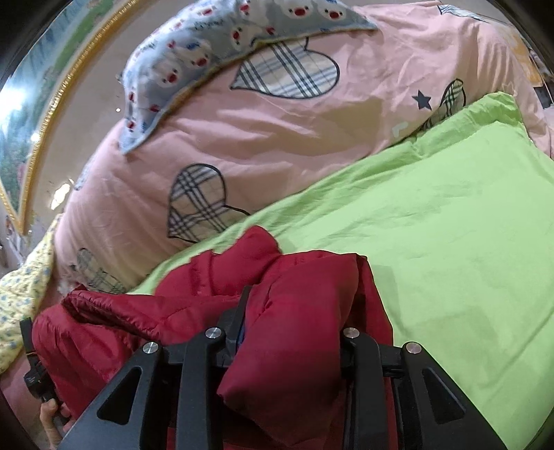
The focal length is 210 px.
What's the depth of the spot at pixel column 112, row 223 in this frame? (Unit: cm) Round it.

roughly 39 centimetres

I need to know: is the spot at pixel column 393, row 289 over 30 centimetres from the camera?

no

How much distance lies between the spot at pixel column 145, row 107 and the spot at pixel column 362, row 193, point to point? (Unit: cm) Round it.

roughly 45 centimetres

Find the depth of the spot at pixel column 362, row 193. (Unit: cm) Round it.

roughly 34 centimetres

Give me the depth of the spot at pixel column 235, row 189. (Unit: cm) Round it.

roughly 39 centimetres

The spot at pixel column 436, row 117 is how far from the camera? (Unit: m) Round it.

roughly 0.29 metres

